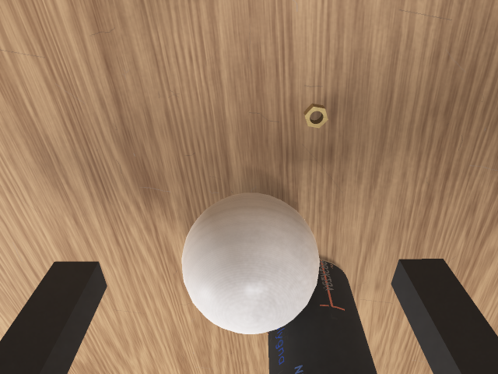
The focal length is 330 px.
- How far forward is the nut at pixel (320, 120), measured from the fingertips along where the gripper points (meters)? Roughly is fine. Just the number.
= 0.08
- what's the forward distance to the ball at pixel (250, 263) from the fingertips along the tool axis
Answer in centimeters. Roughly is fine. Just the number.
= 2
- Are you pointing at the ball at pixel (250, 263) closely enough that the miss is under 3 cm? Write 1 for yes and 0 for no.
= 1
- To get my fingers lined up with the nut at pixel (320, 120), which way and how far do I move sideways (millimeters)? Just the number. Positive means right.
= 34
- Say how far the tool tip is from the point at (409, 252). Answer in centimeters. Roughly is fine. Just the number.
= 14
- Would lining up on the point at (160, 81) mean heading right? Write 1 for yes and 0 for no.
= 0
